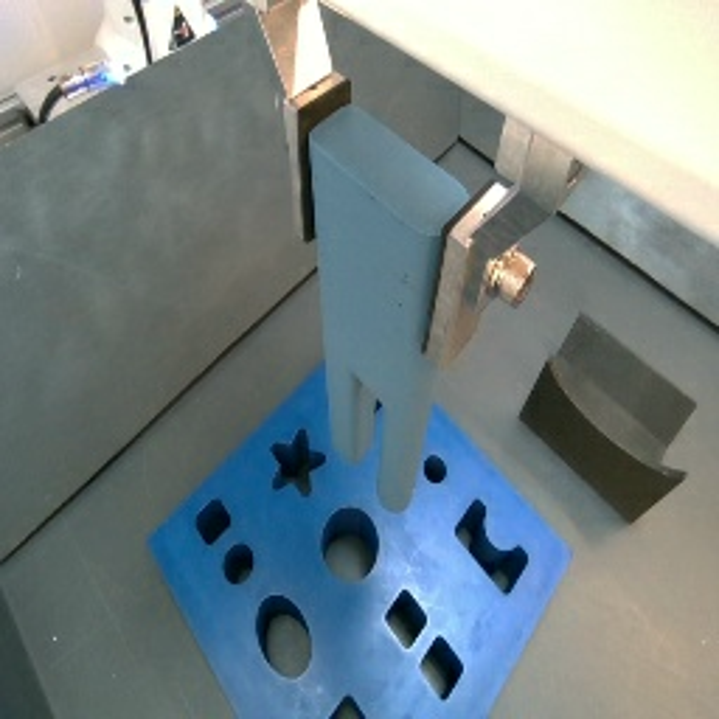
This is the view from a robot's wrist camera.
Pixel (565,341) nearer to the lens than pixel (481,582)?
No
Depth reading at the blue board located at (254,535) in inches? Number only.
13.1
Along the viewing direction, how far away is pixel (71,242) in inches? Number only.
14.7
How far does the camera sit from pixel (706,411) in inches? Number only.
17.5
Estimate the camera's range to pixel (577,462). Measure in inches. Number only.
16.0
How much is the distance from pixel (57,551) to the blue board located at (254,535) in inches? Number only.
7.2
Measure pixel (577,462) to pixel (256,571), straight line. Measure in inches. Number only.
11.6
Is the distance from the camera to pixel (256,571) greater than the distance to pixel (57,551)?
No
